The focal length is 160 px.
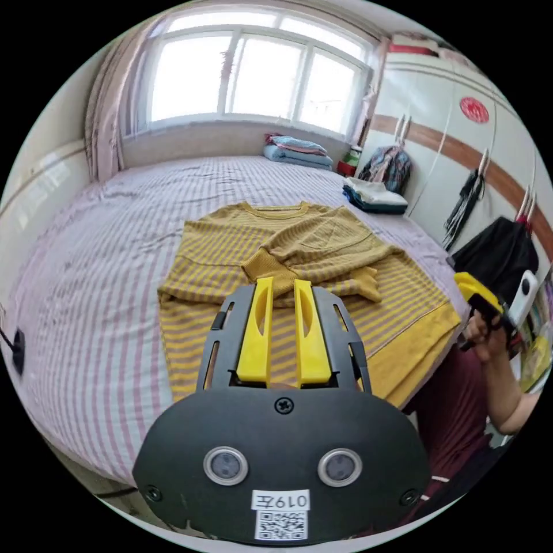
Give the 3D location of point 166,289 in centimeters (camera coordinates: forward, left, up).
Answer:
(25.7, 20.5, -1.8)

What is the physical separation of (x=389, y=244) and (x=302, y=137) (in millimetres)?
1846

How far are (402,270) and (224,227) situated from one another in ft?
1.800

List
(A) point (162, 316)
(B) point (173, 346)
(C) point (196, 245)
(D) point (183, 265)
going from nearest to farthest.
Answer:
1. (B) point (173, 346)
2. (A) point (162, 316)
3. (D) point (183, 265)
4. (C) point (196, 245)

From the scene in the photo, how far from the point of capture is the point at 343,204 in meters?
0.720

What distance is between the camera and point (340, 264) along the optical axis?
356mm

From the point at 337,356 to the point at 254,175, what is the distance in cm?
103.1

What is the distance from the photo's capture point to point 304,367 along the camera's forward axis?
65 mm

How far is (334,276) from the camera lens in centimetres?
32.7

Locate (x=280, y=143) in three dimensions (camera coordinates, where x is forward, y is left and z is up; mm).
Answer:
(1175, -17, 1244)

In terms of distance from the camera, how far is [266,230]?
1.408ft

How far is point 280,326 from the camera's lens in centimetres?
26.4

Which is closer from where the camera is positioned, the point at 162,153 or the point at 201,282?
the point at 201,282

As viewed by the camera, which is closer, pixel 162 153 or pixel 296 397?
pixel 296 397

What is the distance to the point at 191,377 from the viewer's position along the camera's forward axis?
0.187 metres

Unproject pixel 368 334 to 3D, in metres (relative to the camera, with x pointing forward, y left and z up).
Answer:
(0.261, -0.165, -0.101)

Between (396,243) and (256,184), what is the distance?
69.4 centimetres

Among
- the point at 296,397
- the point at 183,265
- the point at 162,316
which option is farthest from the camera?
the point at 183,265

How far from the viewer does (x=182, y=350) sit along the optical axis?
0.213 m

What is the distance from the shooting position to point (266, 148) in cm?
135.1

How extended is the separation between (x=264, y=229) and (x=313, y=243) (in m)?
0.137

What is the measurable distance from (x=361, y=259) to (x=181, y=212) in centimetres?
60.8

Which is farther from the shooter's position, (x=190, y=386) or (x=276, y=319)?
(x=276, y=319)
